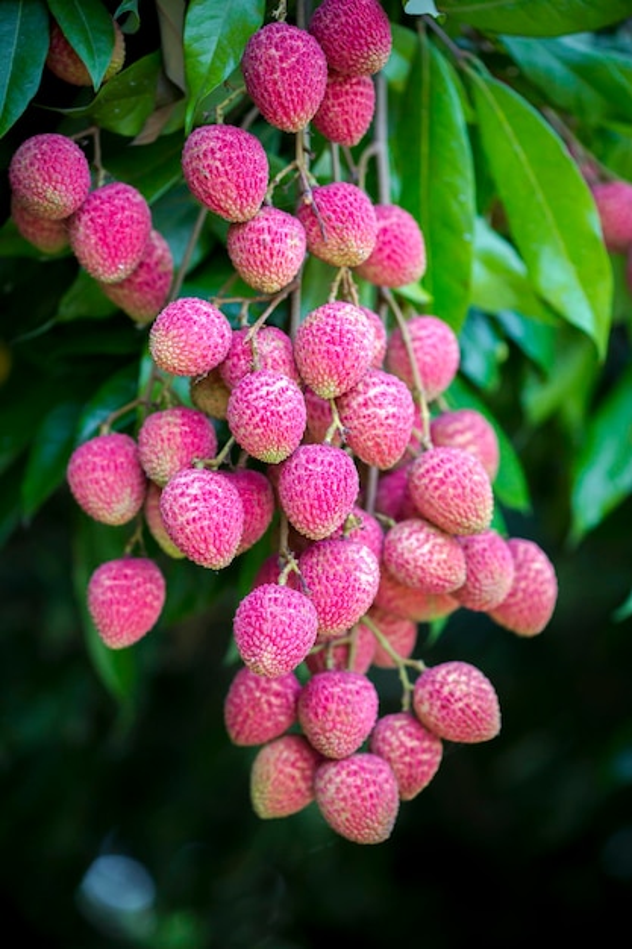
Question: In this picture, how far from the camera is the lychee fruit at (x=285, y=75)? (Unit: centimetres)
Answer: 55.9 centimetres.

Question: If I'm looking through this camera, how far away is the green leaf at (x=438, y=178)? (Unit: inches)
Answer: I'd say 27.5 inches.

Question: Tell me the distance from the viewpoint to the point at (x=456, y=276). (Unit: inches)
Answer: About 27.3 inches from the camera.

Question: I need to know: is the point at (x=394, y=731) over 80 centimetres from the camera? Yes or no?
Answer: no

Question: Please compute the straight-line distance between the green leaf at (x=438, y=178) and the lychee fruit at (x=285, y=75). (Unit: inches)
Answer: I get 5.9 inches.

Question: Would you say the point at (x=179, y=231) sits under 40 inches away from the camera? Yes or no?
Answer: yes

